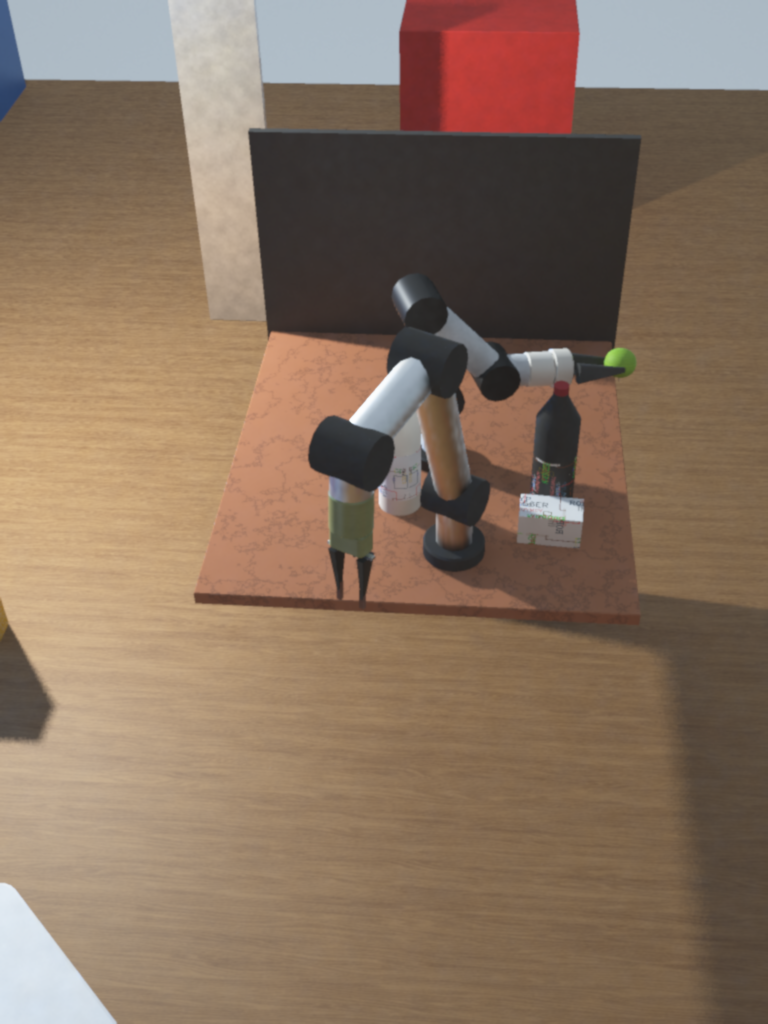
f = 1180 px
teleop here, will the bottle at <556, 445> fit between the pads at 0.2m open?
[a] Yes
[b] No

[a] Yes

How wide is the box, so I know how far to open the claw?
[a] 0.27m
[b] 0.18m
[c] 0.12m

[c] 0.12m

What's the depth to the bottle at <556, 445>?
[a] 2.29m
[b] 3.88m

[a] 2.29m

